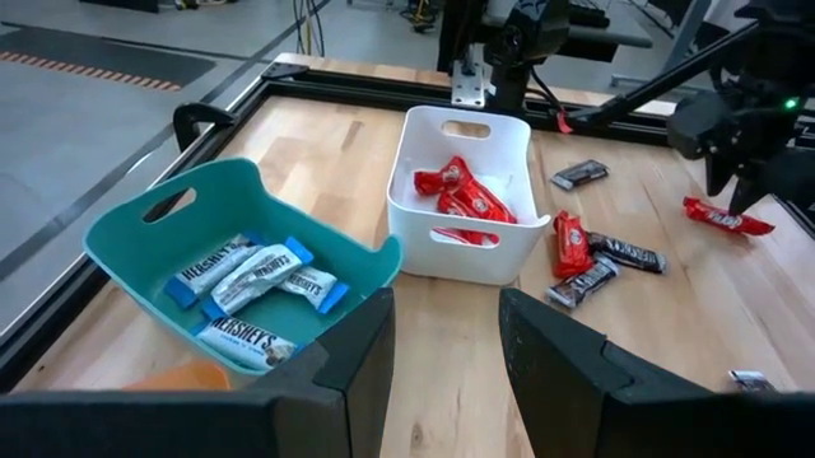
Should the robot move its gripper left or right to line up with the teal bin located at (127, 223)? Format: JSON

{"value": "left"}

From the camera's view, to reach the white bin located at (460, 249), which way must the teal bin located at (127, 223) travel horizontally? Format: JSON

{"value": "right"}

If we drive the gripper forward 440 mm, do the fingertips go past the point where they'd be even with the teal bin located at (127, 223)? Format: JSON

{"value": true}

